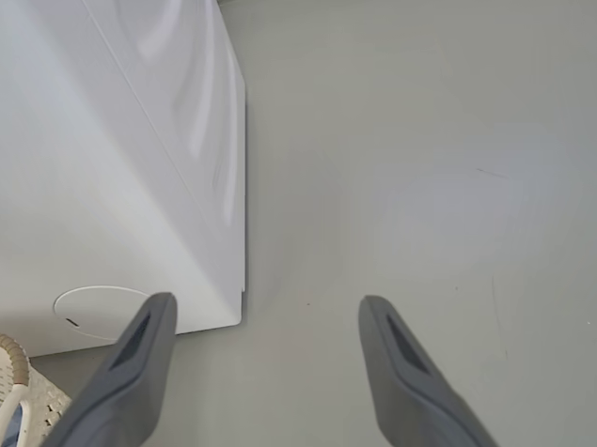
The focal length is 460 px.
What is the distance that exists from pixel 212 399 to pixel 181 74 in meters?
0.29

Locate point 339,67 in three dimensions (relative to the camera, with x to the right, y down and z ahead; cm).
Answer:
(5.8, -21.9, 65.3)

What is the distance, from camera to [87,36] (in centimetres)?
24.1

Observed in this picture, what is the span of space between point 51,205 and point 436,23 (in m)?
0.58

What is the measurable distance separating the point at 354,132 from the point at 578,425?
14.51 inches

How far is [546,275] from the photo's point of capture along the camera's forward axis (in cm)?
41.2

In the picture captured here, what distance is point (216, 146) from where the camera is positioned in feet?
1.50

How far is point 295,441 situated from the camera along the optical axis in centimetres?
37.6

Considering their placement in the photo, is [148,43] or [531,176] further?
[531,176]

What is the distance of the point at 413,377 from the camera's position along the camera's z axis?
84mm

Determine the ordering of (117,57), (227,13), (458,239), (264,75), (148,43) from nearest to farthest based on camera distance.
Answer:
(117,57) → (148,43) → (458,239) → (264,75) → (227,13)

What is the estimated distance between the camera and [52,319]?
1.310 feet

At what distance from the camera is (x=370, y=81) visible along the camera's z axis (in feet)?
2.03

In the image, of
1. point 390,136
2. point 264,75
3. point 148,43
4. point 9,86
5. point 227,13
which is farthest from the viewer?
point 227,13

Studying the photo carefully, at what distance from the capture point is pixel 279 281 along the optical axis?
1.541ft

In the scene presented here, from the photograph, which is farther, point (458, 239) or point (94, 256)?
point (458, 239)

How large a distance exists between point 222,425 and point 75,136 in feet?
0.92

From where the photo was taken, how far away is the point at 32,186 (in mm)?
268

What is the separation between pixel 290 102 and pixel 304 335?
13.35 inches

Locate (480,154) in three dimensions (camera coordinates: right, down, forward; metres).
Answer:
(0.192, -0.073, 0.506)

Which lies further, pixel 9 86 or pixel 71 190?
pixel 71 190

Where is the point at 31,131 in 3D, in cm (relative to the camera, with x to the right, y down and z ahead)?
(-14.4, -5.0, 23.6)

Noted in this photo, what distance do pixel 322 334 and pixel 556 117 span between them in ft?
1.11
